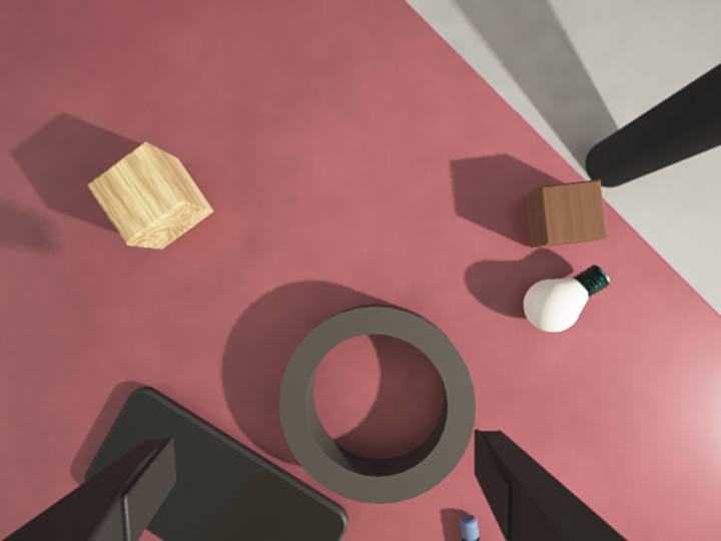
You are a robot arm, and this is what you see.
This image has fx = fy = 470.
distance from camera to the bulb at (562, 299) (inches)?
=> approx. 9.4 in
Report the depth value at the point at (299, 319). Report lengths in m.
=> approx. 0.277 m
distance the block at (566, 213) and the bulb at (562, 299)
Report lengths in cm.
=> approx. 4.3 cm
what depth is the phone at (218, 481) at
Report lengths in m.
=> approx. 0.272 m
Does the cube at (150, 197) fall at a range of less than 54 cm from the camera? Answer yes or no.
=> yes
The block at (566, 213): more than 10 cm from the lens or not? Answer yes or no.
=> yes
